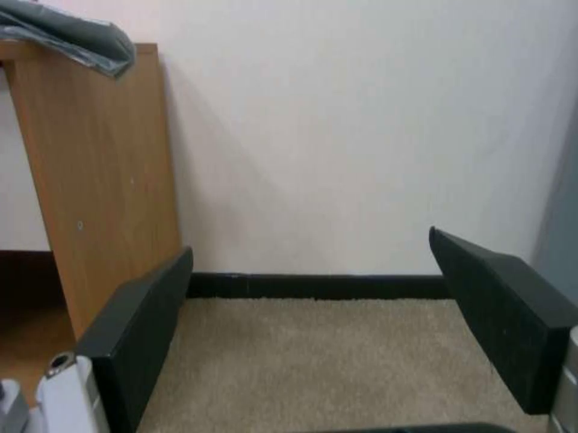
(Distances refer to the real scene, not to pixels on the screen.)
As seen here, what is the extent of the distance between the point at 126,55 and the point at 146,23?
0.290m

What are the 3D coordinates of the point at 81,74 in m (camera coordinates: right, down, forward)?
(-0.249, -0.128, 0.347)

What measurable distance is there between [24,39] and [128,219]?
222mm

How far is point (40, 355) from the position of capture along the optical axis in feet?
1.605

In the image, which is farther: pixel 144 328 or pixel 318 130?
pixel 318 130

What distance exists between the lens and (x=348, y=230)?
680 mm

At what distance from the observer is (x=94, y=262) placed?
375 millimetres

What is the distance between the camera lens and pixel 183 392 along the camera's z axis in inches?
21.05

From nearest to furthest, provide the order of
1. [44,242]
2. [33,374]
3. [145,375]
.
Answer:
1. [145,375]
2. [44,242]
3. [33,374]

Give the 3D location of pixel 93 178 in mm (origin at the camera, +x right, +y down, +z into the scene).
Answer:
(-251, -37, 373)

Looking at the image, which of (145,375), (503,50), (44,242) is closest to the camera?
(145,375)

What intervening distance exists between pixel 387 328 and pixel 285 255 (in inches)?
10.35

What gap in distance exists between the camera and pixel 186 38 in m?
0.556

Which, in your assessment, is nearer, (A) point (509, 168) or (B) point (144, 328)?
(B) point (144, 328)

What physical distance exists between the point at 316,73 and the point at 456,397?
1.748ft

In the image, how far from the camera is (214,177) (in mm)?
639

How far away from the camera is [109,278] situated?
408 mm

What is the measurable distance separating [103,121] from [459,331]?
74.9 centimetres

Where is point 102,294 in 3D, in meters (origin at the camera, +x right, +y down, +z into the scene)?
(-0.254, 0.079, 0.393)

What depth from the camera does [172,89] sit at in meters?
0.583

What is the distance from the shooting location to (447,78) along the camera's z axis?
579 mm

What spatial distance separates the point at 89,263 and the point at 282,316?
1.372 ft

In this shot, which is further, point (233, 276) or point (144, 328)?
point (233, 276)
